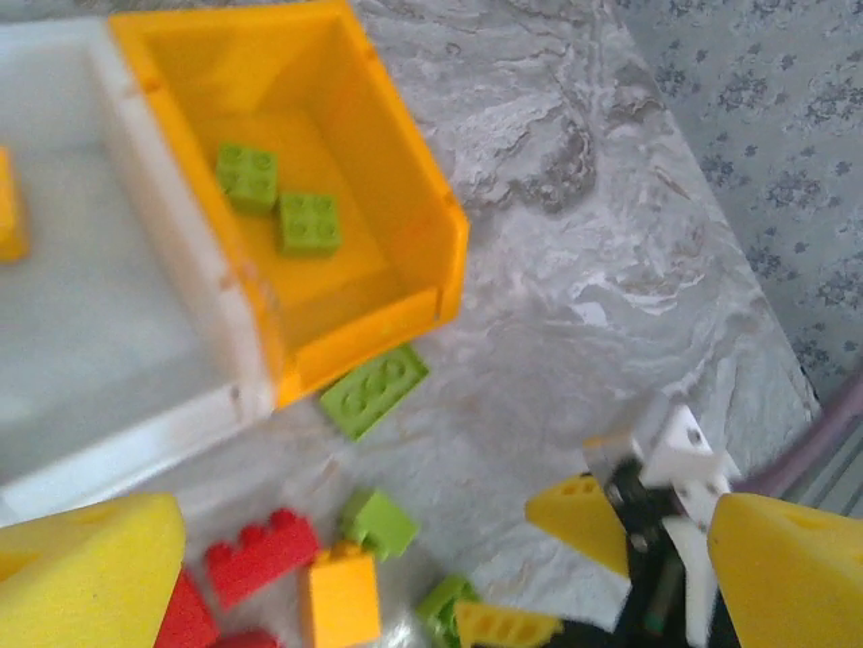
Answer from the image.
Which is safer from a crop that removes the top part of the photo, the long green brick near x=374, y=392 or the orange-yellow brick near x=7, y=203?
1: the long green brick 2: the orange-yellow brick
1

If this photo were printed on thin paper and held up to a light, would the orange-yellow brick near x=7, y=203 look to the right or left of the long green brick near x=374, y=392 when seen from the front?
1: right 2: left
2

If the gripper drifted off the long green brick near x=374, y=392 and ended up over the orange-yellow brick near x=7, y=203, which way did it drift, right or left?
1: left 2: right
1

